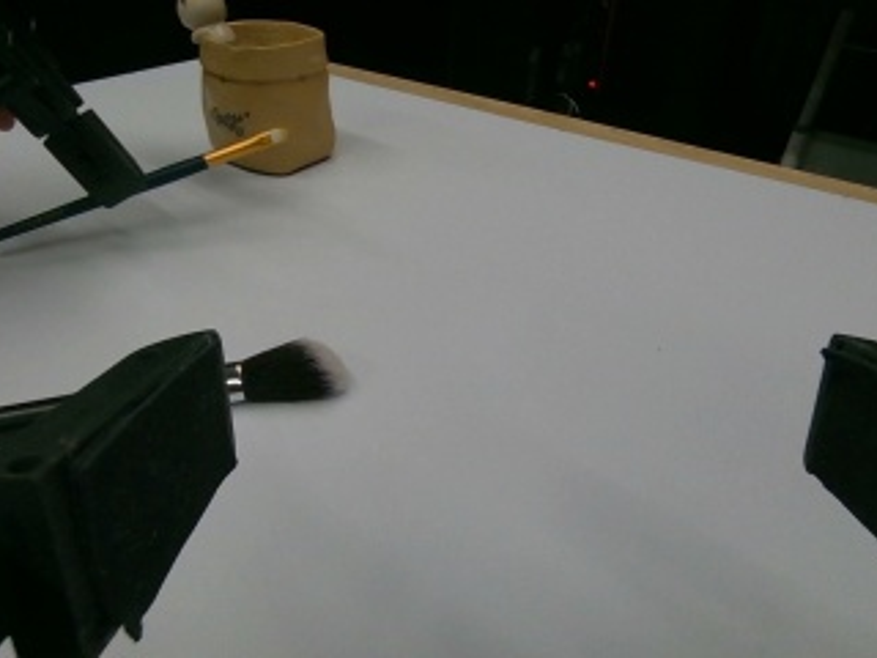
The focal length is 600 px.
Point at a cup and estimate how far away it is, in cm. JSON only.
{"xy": [267, 67], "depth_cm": 33.9}
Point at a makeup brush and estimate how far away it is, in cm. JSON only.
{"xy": [294, 374], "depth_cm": 21.0}
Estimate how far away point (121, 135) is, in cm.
42.7
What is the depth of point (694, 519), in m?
0.178
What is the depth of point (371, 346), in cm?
24.1
